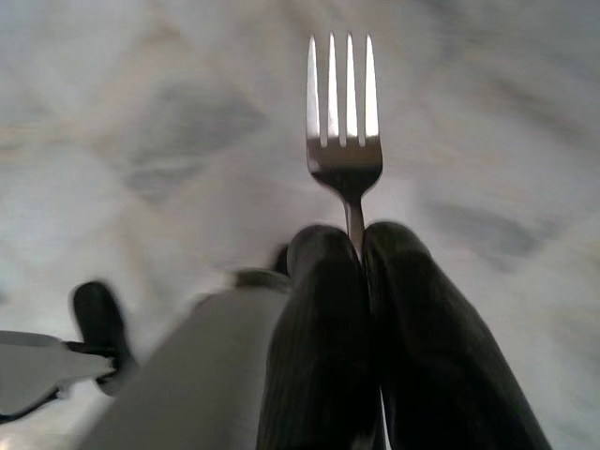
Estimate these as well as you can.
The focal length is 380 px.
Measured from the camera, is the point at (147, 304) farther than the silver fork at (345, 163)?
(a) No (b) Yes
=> b
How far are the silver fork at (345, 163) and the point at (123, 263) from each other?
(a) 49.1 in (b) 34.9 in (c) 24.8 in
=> c
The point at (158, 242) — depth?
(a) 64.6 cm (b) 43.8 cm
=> a
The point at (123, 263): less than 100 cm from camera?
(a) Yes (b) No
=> a
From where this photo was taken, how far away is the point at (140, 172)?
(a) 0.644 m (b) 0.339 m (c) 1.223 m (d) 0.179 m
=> a
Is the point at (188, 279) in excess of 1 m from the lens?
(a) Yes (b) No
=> b
